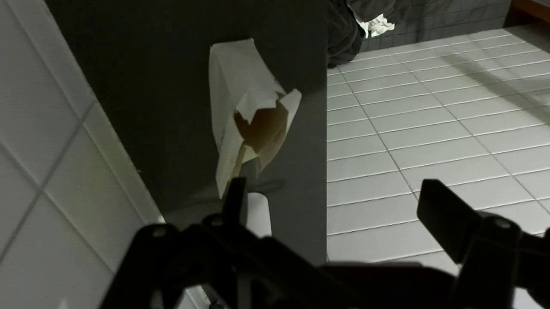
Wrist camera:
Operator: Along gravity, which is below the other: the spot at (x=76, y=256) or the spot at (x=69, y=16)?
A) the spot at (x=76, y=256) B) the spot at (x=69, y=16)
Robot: B
